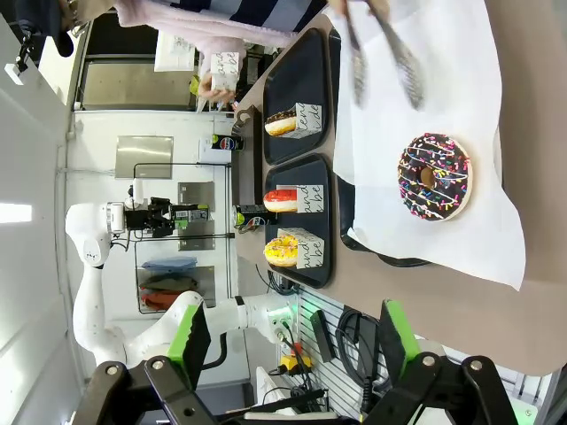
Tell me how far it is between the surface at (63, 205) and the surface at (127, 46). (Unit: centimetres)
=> Best guess: 181.6 cm.
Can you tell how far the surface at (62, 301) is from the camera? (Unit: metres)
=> 2.571 m.
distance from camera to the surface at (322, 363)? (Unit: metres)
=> 0.894 m from the camera.
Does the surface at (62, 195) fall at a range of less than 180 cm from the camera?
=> no
